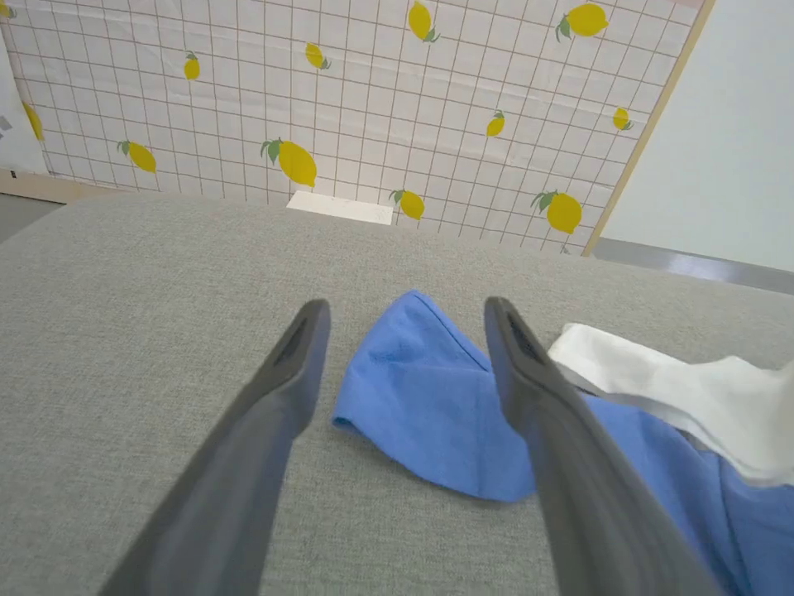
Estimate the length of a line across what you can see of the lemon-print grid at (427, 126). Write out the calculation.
Real span ≈ 125.8 cm
Endpoints: (45, 126), (644, 126)
Span in the image = 644 - 45 = 599 px
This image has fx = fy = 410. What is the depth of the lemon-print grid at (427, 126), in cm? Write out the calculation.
Distance = focal length × real span / span in the image = 410 × 125.8 / 599 = 86.1 cm
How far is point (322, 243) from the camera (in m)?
0.353
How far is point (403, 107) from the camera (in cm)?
80.8
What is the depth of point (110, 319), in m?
0.246
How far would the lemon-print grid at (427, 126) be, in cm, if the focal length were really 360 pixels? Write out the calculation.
Distance = focal length × real span / span in the image = 360 × 125.8 / 599 = 75.6 cm
